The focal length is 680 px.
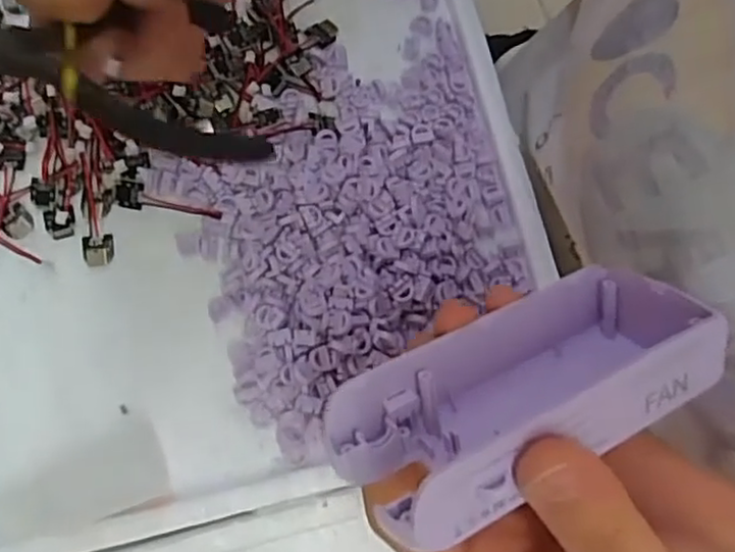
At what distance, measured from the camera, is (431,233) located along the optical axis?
0.956 feet

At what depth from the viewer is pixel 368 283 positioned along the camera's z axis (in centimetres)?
28.0

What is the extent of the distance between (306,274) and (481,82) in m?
0.121

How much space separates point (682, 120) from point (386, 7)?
154 mm

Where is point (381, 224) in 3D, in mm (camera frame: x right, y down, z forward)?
(5, -23, 289)

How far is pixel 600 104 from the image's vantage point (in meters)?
0.238

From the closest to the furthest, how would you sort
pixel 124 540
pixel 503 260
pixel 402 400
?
pixel 402 400, pixel 124 540, pixel 503 260

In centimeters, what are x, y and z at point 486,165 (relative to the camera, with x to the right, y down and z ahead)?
(5.2, -5.0, 30.4)

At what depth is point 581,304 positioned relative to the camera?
22.5 cm

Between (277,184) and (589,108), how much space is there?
0.413 ft

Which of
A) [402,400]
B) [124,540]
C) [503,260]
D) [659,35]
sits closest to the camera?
[402,400]

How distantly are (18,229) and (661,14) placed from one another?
25.4 centimetres

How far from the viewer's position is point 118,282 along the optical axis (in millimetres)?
279

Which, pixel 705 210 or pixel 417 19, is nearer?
pixel 705 210

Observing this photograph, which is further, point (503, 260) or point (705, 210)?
point (503, 260)

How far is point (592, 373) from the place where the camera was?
22.9 centimetres

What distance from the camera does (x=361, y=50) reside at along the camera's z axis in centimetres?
30.8

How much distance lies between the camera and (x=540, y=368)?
22.4 cm

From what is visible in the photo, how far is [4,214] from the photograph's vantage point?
275mm

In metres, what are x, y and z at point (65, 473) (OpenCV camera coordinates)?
(-0.117, 0.075, 0.262)

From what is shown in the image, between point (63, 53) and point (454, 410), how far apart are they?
167 millimetres

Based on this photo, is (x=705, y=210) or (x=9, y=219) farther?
(x=9, y=219)

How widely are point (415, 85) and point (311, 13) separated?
0.058 meters
